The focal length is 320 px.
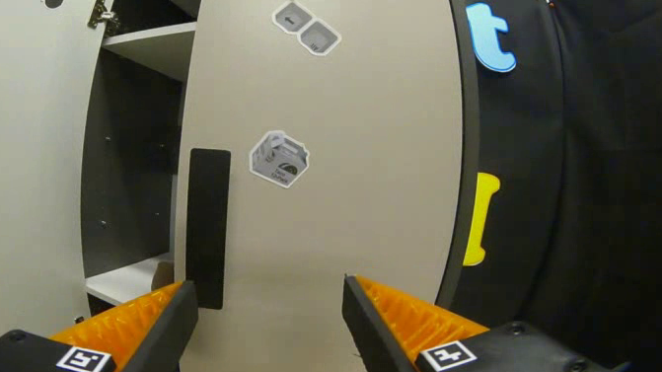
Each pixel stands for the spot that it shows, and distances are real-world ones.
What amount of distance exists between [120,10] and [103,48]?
0.09m

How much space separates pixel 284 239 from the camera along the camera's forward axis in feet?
0.86

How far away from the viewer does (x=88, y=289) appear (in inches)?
14.47

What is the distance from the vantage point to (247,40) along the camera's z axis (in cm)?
23.8

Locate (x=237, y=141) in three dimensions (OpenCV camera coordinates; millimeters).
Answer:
(-77, -41, 247)

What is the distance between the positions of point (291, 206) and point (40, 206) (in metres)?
0.35

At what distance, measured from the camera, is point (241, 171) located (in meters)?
0.25

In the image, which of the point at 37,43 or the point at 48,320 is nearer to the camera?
the point at 37,43

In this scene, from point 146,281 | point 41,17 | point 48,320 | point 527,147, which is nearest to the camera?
point 41,17

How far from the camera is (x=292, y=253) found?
10.39 inches

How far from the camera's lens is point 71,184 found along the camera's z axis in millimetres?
342

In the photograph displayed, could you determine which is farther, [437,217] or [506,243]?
[506,243]

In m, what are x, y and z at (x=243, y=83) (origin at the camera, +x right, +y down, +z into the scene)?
(-0.072, -0.097, 0.242)

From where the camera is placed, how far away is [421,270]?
0.28 metres

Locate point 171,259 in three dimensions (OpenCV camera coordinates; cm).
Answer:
(-32.8, 18.9, 59.2)

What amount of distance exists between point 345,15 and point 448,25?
10.5cm

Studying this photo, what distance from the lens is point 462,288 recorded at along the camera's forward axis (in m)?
0.88

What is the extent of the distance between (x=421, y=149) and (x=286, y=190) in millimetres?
122

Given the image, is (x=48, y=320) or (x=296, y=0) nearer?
(x=296, y=0)

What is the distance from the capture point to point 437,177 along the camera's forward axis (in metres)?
0.27

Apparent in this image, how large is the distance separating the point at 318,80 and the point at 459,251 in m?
0.22

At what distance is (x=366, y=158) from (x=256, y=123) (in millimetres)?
97

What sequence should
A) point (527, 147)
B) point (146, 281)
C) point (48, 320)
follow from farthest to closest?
point (527, 147) → point (146, 281) → point (48, 320)
